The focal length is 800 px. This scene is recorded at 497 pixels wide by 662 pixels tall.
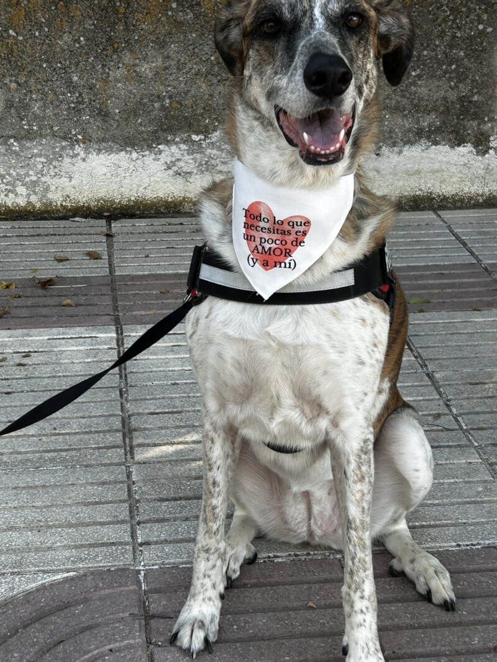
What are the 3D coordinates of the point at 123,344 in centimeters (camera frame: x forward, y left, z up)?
(446, 70, -8)

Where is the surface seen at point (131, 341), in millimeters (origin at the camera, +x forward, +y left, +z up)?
(4484, 655, -59)

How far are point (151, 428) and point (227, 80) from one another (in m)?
3.21

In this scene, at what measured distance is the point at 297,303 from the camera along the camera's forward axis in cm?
250

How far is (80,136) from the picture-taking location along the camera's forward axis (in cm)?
600

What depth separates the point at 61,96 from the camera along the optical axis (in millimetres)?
5891

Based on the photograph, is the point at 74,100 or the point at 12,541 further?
the point at 74,100

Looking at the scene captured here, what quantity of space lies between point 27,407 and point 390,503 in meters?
1.86

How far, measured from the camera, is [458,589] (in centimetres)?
278

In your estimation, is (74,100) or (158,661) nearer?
(158,661)

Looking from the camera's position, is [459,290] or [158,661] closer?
[158,661]

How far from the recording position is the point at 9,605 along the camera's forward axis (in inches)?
104

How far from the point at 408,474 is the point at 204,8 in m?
4.22

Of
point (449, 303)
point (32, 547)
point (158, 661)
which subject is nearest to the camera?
point (158, 661)

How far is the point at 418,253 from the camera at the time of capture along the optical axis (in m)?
5.70

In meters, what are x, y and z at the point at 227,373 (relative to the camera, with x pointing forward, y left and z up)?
(2.52, 0.07, -0.13)

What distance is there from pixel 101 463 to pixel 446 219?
153 inches

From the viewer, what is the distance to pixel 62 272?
210 inches

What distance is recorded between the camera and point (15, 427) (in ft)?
9.25

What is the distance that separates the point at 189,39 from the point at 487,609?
15.1 ft

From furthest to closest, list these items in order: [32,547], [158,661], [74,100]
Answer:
[74,100] > [32,547] > [158,661]

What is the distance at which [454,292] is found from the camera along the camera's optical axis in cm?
513

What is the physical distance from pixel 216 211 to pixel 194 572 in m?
1.22
